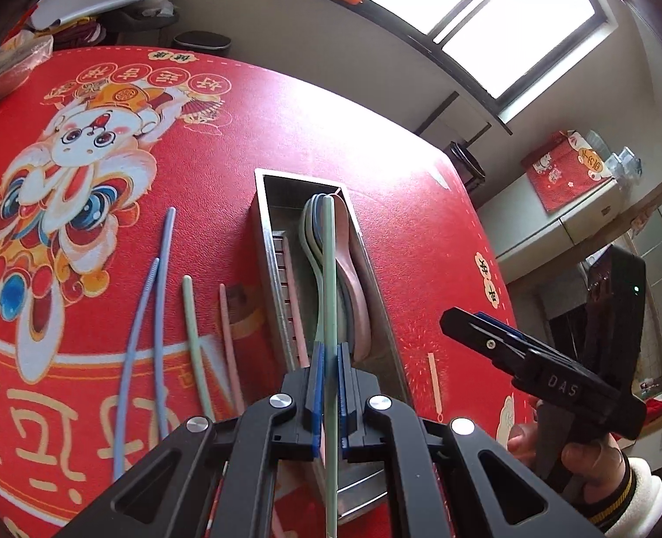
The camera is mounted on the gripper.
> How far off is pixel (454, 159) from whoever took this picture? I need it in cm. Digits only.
113.9
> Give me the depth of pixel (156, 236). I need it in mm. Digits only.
188
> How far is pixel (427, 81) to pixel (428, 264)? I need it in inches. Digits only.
48.1
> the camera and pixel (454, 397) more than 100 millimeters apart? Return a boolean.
True
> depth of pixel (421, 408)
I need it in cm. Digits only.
23.9
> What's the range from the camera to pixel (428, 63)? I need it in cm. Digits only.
95.8
